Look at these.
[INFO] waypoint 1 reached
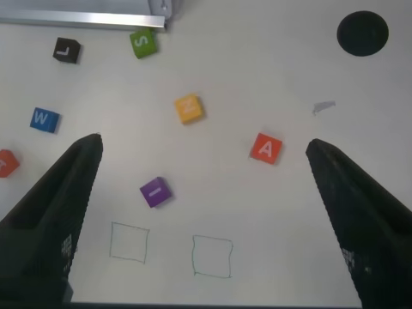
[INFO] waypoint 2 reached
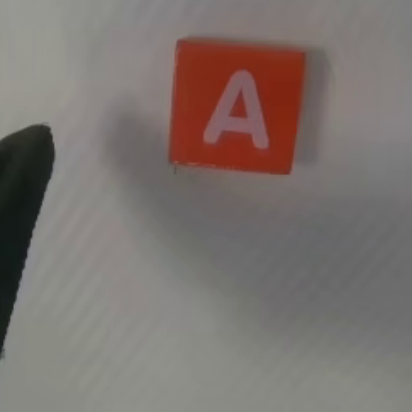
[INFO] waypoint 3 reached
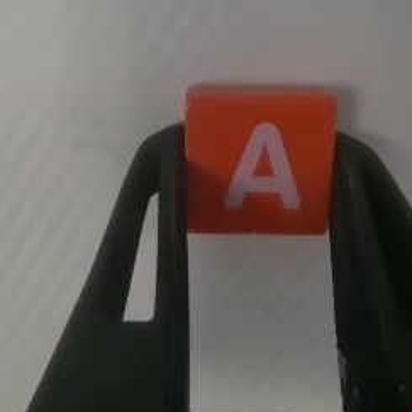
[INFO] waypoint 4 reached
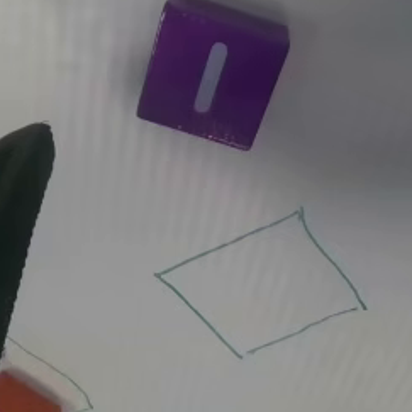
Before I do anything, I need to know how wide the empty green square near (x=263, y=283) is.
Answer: 49 mm
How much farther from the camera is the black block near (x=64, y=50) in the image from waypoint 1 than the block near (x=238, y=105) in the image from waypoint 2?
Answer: 261 mm
